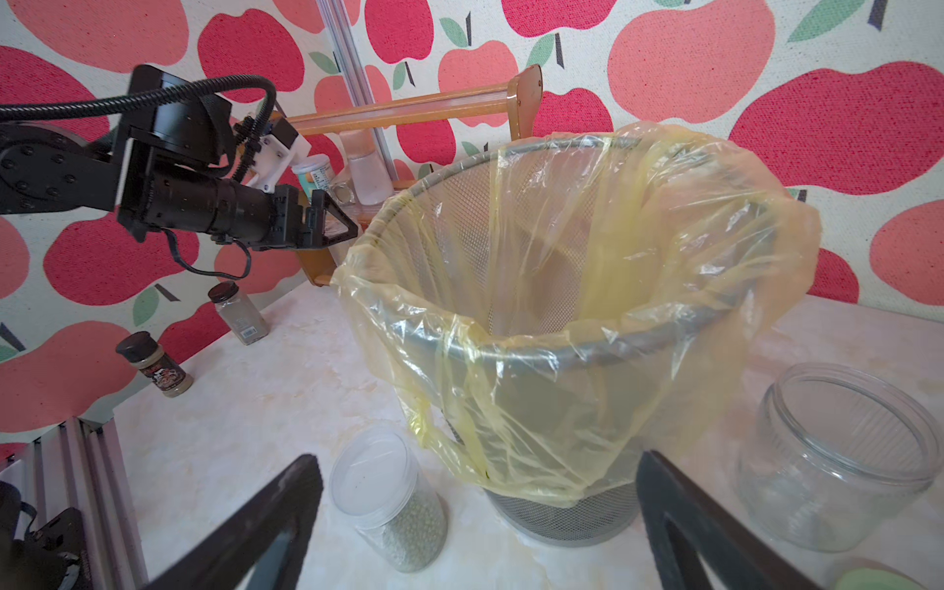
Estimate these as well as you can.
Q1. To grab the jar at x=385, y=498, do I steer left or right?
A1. Left

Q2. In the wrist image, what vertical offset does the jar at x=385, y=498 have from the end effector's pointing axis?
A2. Down 14.8 centimetres

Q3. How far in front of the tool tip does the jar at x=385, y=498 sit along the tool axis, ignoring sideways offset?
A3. 8.6 centimetres

